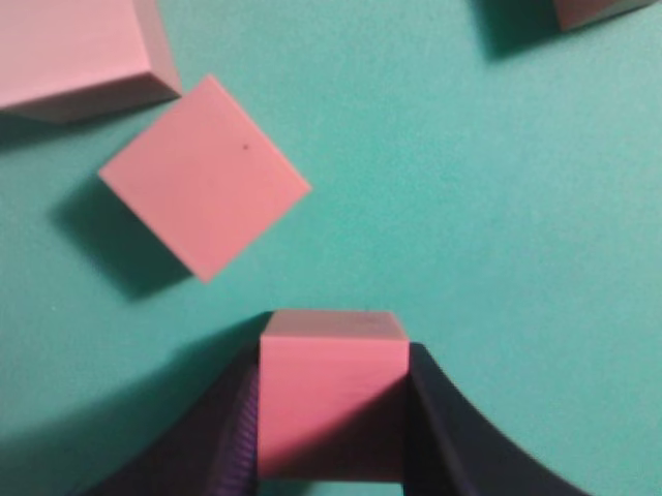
Q: What is the true 3D distance from pixel (106, 316) to the turned cube at (204, 176)?
A: Approximately 5.6 centimetres.
Q: Is pixel (559, 283) less than 7.6 centimetres from the camera? Answer yes or no.
A: No.
Q: Quick one: depth of the turned cube at (204, 176)?
A: Approximately 10.1 centimetres.
Q: Along the viewing direction, how far away is pixel (278, 322)?
A: Approximately 11.9 centimetres.
Q: How much distance separates the camera from pixel (374, 44)?
A: Approximately 13.0 centimetres.
Q: the depth at pixel (579, 469)?
A: Approximately 14.6 centimetres.
